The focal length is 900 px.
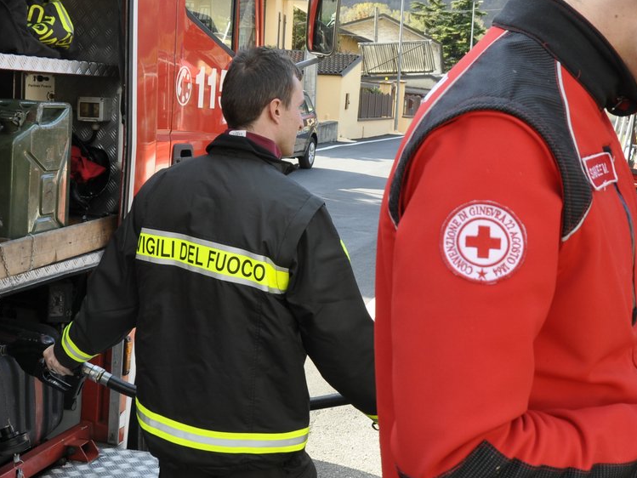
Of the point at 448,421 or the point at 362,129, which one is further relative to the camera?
the point at 362,129

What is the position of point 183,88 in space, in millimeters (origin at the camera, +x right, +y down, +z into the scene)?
(-604, -680, 4136)

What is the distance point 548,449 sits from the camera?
115cm

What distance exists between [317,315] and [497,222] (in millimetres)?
1554

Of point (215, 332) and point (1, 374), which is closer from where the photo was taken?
point (215, 332)

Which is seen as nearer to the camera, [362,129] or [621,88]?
[621,88]

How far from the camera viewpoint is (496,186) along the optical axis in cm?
113

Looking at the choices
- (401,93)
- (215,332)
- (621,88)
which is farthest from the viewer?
(401,93)

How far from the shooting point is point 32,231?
10.8 ft

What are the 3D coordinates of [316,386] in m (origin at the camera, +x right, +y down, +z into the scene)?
(-0.01, 0.98, 5.99)

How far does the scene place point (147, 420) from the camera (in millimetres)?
2761

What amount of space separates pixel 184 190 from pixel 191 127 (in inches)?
63.9

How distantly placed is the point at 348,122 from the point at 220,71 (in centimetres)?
3474

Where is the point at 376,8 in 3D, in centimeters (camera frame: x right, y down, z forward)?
(506, -1995, 7793)

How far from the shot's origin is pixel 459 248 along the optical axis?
43.6 inches

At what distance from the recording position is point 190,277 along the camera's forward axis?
268 centimetres

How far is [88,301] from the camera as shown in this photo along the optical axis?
289 centimetres

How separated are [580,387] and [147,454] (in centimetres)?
288

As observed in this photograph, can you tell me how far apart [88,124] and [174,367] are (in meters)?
1.58

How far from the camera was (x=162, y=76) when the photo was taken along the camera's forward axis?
12.8 ft

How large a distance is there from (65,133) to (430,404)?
8.63 feet

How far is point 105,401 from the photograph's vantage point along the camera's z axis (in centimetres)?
391

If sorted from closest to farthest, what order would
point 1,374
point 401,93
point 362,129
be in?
point 1,374 < point 362,129 < point 401,93
